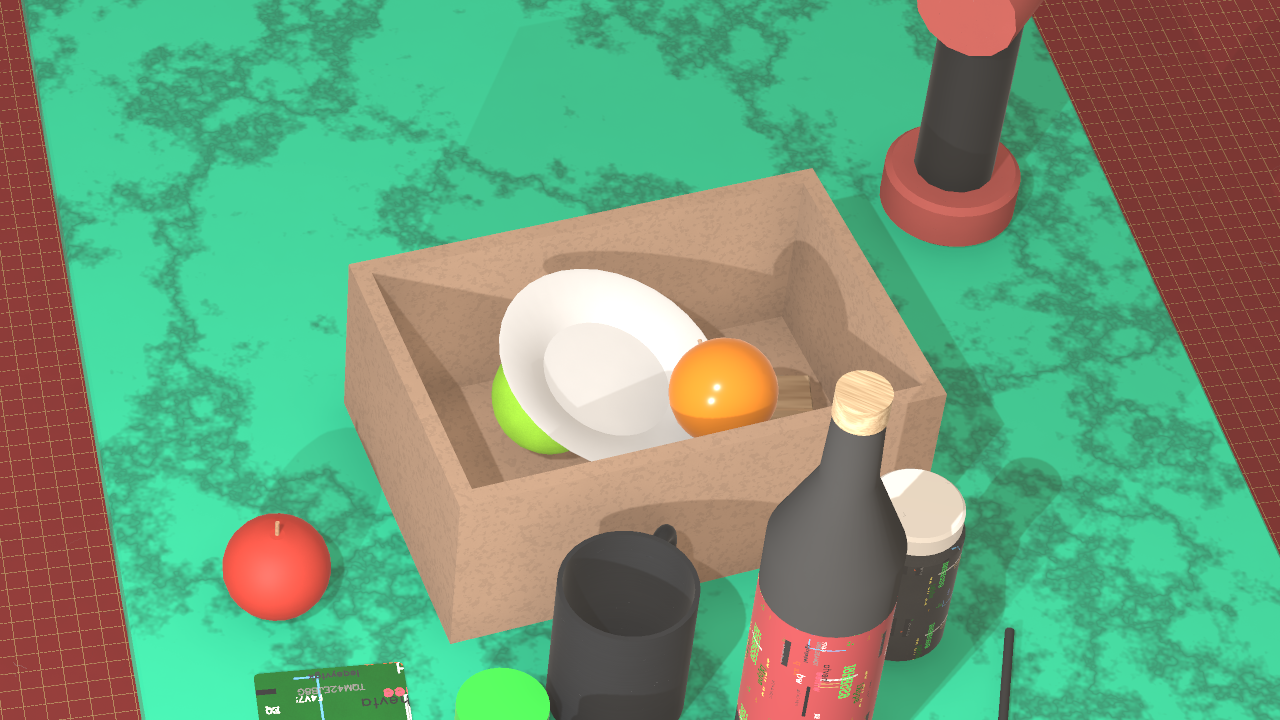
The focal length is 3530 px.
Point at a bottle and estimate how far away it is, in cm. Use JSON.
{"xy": [829, 575], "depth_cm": 185.0}
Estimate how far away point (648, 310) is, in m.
2.12
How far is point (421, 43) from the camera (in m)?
2.41
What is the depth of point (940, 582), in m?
2.02
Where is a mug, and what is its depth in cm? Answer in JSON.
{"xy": [628, 604], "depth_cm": 203.1}
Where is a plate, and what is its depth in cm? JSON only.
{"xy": [596, 360], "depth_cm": 209.6}
